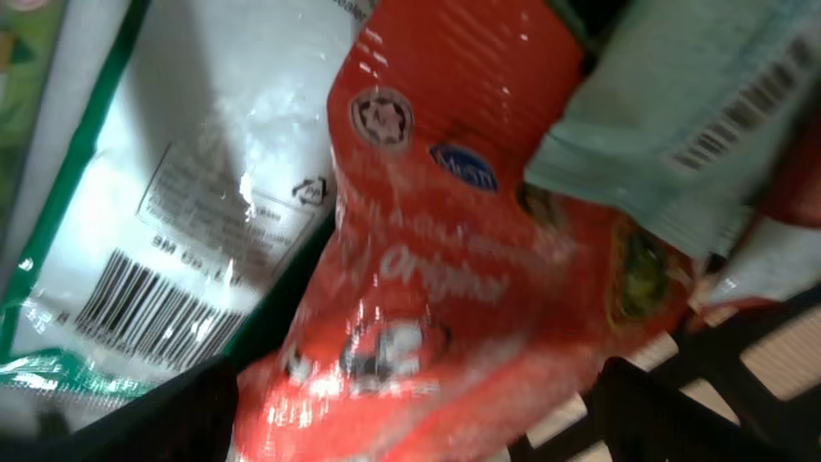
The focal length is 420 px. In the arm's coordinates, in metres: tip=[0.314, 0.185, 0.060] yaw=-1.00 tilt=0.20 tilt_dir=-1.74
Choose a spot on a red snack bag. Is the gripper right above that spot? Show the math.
Red snack bag: pixel (475, 300)
Spot straight below the gripper: (409, 379)
Gap right in the picture ≈ 0.011 m
Gap up in the picture ≈ 0.028 m
Picture right, in the arm's axes = (cos(yaw), sin(yaw)) = (cos(-1.00), sin(-1.00)) = (0.540, -0.841)
Picture up, in the arm's axes = (-sin(yaw), cos(yaw)) = (0.841, 0.540)
Move = gap right × picture right + gap up × picture up = 0.011 × (0.540, -0.841) + 0.028 × (0.841, 0.540) = (0.029, 0.006) m
Goal = tip + move = (0.314, 0.185) + (0.029, 0.006) = (0.343, 0.191) m
Length of the move = √(0.029² + 0.006²) = 0.030 m
Lined up (within 0.02 m)? 0.030 ≥ 0.02, so no
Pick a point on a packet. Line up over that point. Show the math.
Packet: pixel (660, 148)
Spot straight below the gripper: (409, 379)
Gap right in the picture ≈ 0.044 m
Gap up in the picture ≈ 0.052 m
Picture right, in the arm's axes = (cos(yaw), sin(yaw)) = (cos(-1.00), sin(-1.00)) = (0.540, -0.841)
Picture up, in the arm's axes = (-sin(yaw), cos(yaw)) = (0.841, 0.540)
Move = gap right × picture right + gap up × picture up = 0.044 × (0.540, -0.841) + 0.052 × (0.841, 0.540) = (0.067, -0.009) m
Goal = tip + move = (0.314, 0.185) + (0.067, -0.009) = (0.381, 0.176) m
Length of the move = √(0.067² + (-0.009)²) = 0.068 m
Already lined up (within 0.02 m)? 0.068 ≥ 0.02, so no
